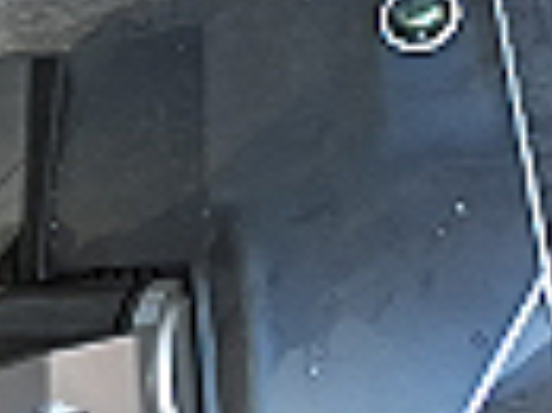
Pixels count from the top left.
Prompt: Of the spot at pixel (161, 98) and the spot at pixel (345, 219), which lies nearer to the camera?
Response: The spot at pixel (345, 219).

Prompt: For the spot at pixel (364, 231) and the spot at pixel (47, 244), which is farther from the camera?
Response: The spot at pixel (47, 244).

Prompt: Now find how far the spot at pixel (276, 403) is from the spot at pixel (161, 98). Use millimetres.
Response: Approximately 291 mm.

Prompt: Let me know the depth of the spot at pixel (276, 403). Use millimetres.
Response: Approximately 414 mm.

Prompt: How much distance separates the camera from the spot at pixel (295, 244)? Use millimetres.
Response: Approximately 431 mm.

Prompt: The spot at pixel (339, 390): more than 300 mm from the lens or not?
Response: Yes.

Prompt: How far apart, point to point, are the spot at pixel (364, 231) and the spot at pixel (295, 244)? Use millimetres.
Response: Approximately 51 mm.

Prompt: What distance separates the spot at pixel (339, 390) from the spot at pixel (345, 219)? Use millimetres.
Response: Approximately 121 mm.

